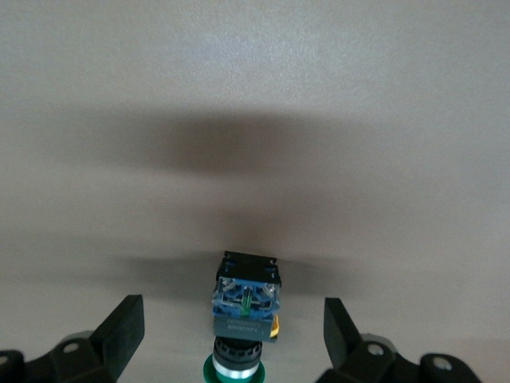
(1) Work out how much the end effector should move sideways and vertically to point at the button located at (x=243, y=320). (in mm)
Solution: Right by 3 millimetres; down by 10 millimetres
